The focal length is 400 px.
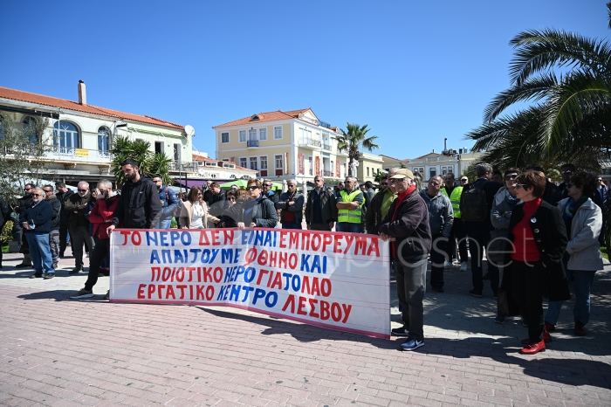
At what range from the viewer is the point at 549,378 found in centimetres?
348

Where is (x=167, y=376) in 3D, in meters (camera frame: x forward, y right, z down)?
(3.63, -1.27, 1.59)

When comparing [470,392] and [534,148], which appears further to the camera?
[534,148]

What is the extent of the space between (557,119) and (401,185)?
3.63 metres

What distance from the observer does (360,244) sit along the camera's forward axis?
189 inches

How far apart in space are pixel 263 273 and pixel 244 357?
1.62 metres

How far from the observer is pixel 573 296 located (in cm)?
625

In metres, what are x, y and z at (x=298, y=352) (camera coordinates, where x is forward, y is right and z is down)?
(4.18, -0.08, 1.57)

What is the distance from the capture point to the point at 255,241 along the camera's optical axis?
225 inches

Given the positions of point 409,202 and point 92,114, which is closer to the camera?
point 409,202

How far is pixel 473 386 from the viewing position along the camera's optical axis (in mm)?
3355

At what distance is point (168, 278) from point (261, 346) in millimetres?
2447

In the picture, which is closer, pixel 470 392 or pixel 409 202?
pixel 470 392

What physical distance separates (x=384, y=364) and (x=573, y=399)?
152 centimetres

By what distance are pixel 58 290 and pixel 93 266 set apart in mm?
1307

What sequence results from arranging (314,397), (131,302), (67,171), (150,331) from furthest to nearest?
(67,171)
(131,302)
(150,331)
(314,397)

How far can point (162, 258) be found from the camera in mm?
6207

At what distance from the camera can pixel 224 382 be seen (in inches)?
138

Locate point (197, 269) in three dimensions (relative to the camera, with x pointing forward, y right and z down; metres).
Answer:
(6.04, -1.64, 1.00)

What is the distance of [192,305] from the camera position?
19.8ft

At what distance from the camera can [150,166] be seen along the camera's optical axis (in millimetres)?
28266

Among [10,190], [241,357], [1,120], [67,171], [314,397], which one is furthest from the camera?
[67,171]

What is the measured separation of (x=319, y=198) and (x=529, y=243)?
16.3 feet
